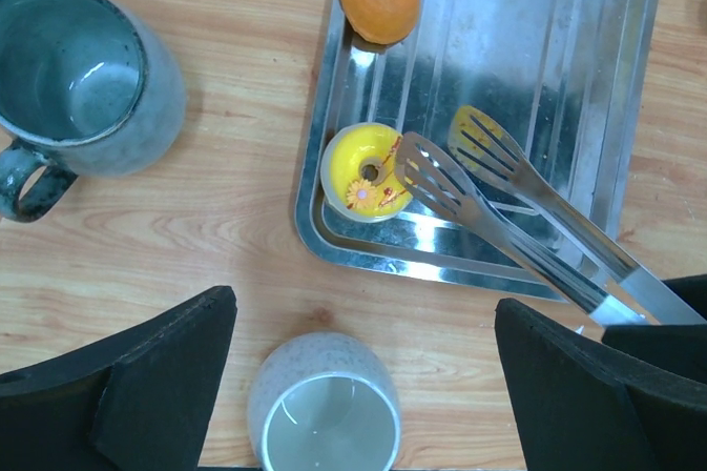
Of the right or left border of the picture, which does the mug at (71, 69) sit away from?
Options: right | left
right

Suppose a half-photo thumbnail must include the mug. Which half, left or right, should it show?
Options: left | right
left

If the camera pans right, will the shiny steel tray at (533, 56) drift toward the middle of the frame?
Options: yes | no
yes

